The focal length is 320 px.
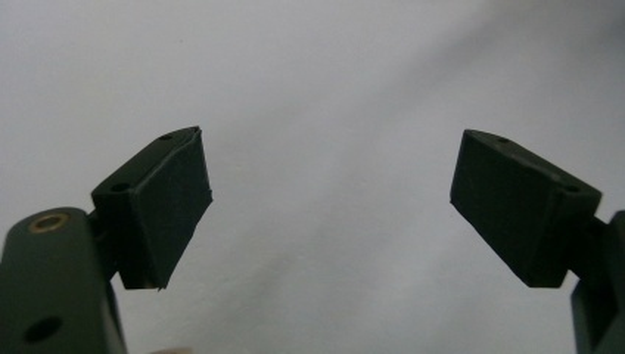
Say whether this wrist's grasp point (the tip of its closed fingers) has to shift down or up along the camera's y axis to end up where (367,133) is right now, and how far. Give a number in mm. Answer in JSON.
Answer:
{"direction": "up", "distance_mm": 22}

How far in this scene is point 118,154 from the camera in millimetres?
183

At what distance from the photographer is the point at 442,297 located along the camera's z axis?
0.488 ft

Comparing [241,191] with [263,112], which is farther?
[263,112]

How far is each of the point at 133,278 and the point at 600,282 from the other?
10.1cm

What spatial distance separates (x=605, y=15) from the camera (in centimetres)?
24.6

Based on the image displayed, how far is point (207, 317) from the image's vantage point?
14.3 centimetres

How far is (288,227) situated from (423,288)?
7.1 centimetres

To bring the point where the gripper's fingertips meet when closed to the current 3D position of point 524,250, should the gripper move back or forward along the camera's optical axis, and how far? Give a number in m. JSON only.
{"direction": "back", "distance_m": 0.030}

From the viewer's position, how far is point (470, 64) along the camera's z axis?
0.220 m

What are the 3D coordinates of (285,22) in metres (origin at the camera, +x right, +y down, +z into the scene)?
(-0.021, -0.116, 0.239)

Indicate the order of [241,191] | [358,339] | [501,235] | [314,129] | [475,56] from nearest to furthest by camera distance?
[501,235], [358,339], [241,191], [314,129], [475,56]

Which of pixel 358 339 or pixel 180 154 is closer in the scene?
pixel 180 154

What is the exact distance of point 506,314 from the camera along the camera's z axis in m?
0.146

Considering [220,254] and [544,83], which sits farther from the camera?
[544,83]

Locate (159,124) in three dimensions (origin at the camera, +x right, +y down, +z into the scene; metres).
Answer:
(-0.093, -0.032, 0.194)

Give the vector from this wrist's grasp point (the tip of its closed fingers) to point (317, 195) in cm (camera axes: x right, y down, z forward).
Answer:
(-0.2, 1.4, 6.5)

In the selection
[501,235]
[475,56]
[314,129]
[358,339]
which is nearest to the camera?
[501,235]

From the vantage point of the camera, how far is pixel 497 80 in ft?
0.701

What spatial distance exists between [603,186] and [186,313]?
22.9 cm

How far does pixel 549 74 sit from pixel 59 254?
0.902 ft

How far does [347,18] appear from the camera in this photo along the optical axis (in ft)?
0.794

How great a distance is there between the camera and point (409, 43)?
0.752 ft

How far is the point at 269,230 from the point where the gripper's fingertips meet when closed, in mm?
69

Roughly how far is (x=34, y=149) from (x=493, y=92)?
0.283 metres

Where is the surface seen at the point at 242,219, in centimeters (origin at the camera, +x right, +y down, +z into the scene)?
(-3.6, 2.2, 16.6)

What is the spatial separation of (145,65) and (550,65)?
0.918 feet
